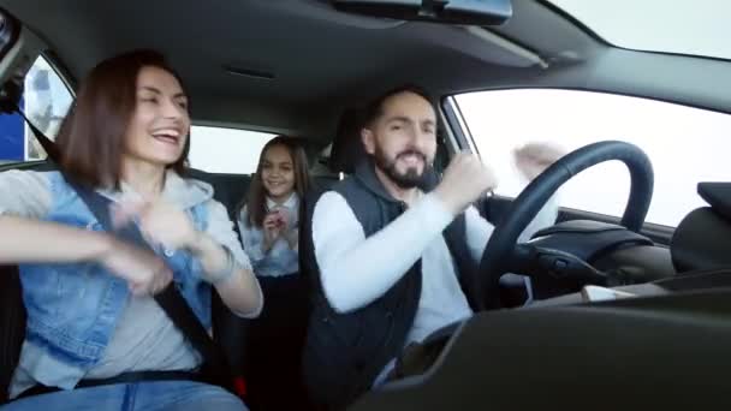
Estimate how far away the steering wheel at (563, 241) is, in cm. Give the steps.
Opposite edges: (487, 245), (652, 243)
Real span ≈ 29.2 cm
Span in the image = √((652 - 487)² + (245 - 243)²) = 165 px
Focal length ≈ 630 px
Depth = focal length · real span / span in the image = 630 · 29.2 / 165 = 111.5 cm
